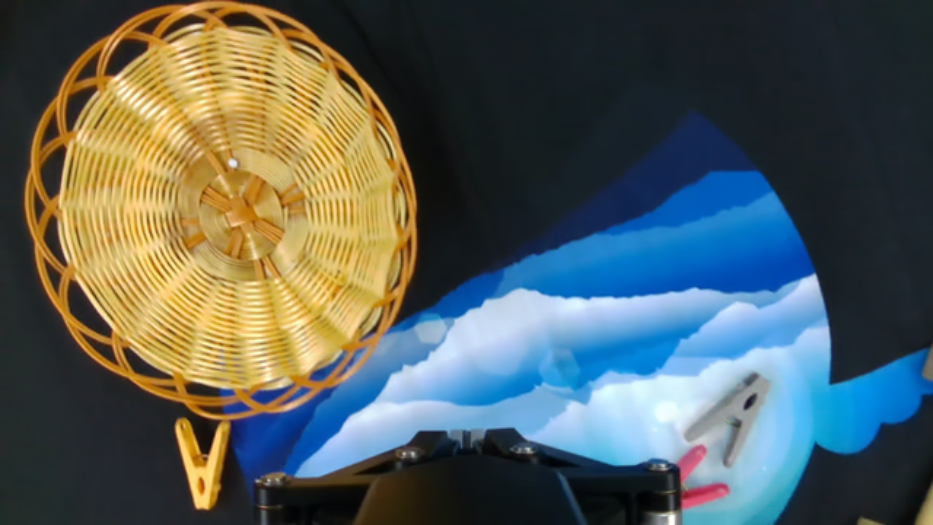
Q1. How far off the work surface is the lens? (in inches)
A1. ~15.2 inches

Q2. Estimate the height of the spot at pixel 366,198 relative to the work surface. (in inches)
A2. ~0.7 inches

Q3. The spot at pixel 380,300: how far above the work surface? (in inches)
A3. ~1.5 inches

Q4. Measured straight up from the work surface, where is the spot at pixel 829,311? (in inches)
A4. ~0.0 inches

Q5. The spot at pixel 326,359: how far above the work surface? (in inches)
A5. ~1.3 inches

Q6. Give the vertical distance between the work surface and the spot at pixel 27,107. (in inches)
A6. ~0.0 inches

